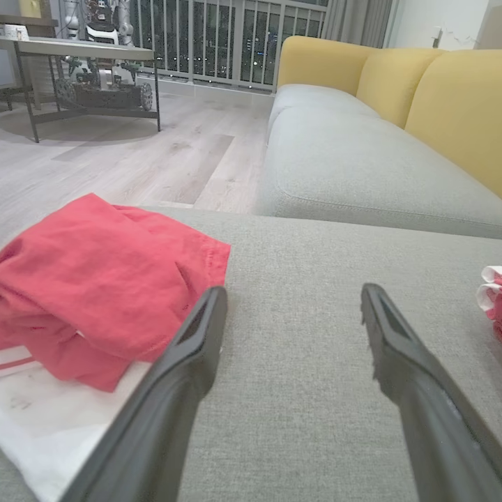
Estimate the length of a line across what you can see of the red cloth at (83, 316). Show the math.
Actual size ≈ 10.0 cm
Endpoints: (9, 242), (129, 362)
Size in the image = sqrt((129 - 9)^2 + (362 - 242)^2) = 170 px
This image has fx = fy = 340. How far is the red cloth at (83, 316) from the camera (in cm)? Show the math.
Distance from the camera = focal length * actual size / size in the image = 340 * 10.0 / 170 = 20.0 cm
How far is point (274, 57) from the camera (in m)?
3.112
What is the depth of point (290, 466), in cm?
18.6
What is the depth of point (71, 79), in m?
2.170
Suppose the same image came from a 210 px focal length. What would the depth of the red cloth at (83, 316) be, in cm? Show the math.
Distance from the camera = focal length * actual size / size in the image = 210 * 10.0 / 170 = 12.4 cm
